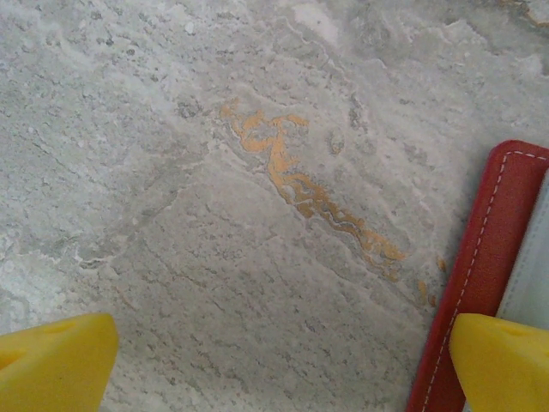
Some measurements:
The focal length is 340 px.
- What horizontal-and-vertical displacement aligns the gripper with the red card holder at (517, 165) in inches?
- 2.6 inches to the right and 1.6 inches up.
- Distance the end effector must still advance to draw level with the red card holder in inches?
- Around 0.8 inches forward.
